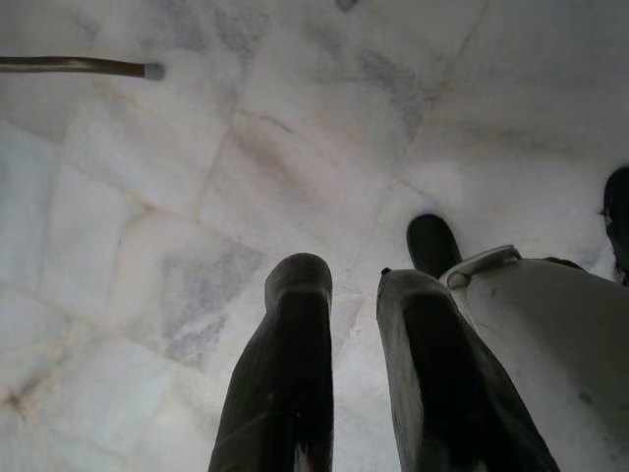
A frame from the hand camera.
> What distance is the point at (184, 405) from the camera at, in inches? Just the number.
29.4
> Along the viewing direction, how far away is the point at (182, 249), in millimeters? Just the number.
709
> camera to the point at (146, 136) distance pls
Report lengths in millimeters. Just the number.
694
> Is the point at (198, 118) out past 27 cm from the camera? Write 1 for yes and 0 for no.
1
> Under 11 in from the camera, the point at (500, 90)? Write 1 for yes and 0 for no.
0
